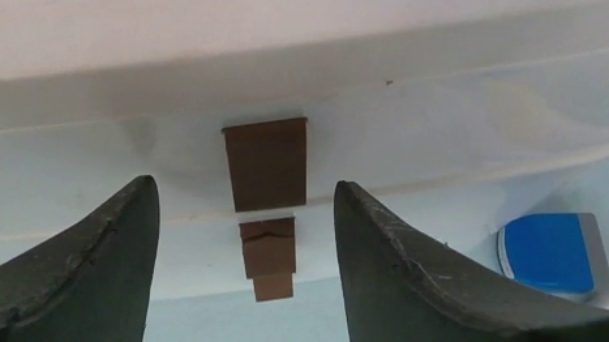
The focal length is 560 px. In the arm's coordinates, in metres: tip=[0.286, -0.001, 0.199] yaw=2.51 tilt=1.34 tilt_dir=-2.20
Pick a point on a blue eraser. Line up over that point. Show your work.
Blue eraser: pixel (545, 242)
Spot straight below the gripper: (245, 255)
Gap right in the image ≈ 0.167 m
Gap up in the image ≈ 0.031 m
Image right, in the arm's axes = (cos(yaw), sin(yaw)) = (cos(2.51), sin(2.51)) = (-0.807, 0.590)
Image up, in the arm's axes = (-sin(yaw), cos(yaw)) = (-0.590, -0.807)
Move = gap right · image right + gap up · image up = 0.167 · (-0.807, 0.590) + 0.031 · (-0.590, -0.807) = (-0.153, 0.074) m
Goal = tip + move = (0.286, -0.001) + (-0.153, 0.074) = (0.133, 0.073) m
Length of the move = √((-0.153)² + 0.074²) = 0.170 m
Lined up before moving (within 0.02 m)? 0.170 ≥ 0.02, so no
